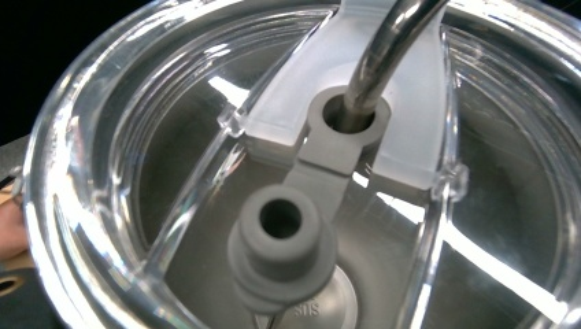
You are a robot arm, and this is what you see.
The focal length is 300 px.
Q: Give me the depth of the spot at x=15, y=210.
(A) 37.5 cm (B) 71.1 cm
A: (A)
